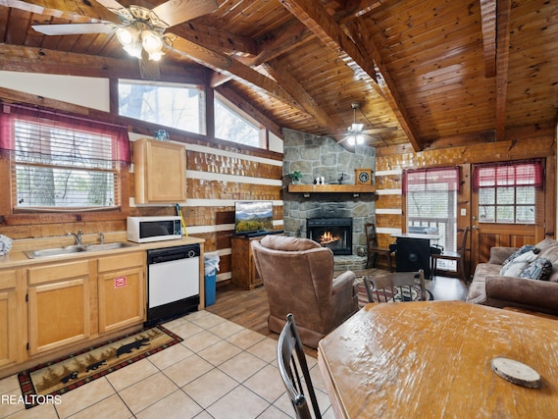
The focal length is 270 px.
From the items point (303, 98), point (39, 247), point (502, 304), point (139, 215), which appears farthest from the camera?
point (303, 98)

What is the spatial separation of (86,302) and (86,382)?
73 cm

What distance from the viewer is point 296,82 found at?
4.43 m

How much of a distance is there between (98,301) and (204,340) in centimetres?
112

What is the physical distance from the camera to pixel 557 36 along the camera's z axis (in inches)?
119

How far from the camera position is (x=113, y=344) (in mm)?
2807

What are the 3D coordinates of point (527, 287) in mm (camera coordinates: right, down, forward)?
(1955, 609, 2067)

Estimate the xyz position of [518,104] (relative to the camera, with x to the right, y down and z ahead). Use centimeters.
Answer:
(372, -163, 408)

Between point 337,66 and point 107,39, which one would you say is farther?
point 337,66

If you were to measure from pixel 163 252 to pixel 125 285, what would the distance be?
0.50m

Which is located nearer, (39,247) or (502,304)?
(502,304)

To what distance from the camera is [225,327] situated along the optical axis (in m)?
3.13

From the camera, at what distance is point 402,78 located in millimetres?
4026

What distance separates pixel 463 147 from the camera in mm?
5010

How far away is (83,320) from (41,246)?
0.92 metres

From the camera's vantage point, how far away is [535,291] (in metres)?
2.02

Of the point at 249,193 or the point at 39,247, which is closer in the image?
the point at 39,247

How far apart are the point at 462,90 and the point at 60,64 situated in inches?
207

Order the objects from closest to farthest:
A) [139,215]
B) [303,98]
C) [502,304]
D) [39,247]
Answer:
[502,304] < [39,247] < [139,215] < [303,98]

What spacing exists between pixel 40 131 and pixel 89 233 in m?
1.16

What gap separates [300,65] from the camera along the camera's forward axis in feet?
13.5

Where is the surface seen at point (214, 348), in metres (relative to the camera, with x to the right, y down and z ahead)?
(-0.63, 1.37, 2.68)

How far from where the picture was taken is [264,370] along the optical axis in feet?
7.61
